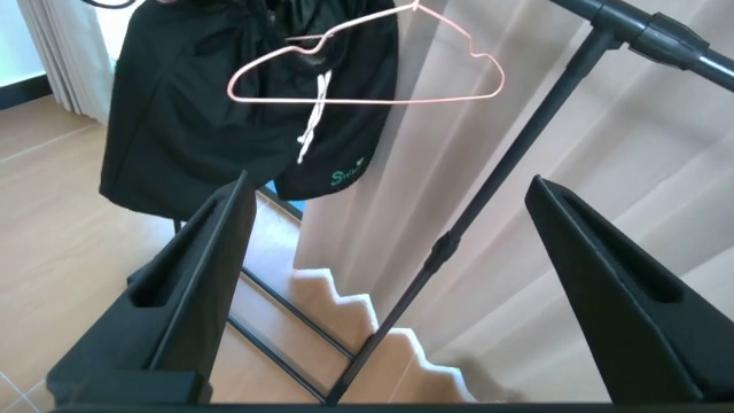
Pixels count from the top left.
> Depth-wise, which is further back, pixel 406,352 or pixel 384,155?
pixel 406,352
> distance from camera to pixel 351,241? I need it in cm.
116.0cm
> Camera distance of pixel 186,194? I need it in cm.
74.9cm
